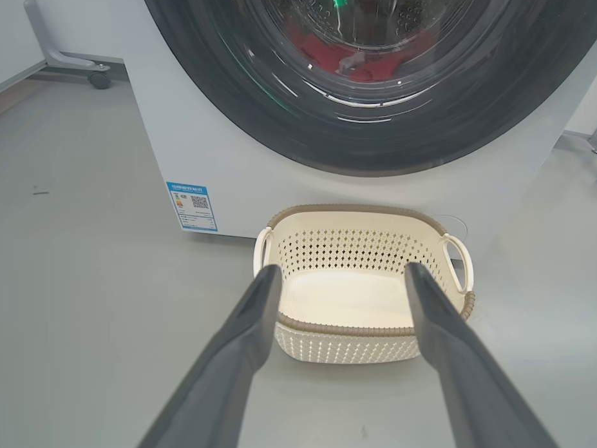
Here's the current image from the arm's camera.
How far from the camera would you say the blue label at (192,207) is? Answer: 48.7 cm from the camera.
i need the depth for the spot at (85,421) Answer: It's roughly 37.1 cm from the lens.
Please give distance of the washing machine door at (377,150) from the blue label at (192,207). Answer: I get 28.8 cm.
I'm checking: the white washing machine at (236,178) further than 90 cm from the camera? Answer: no
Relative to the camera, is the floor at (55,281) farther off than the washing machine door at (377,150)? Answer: yes
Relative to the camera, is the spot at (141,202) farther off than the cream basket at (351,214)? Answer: yes
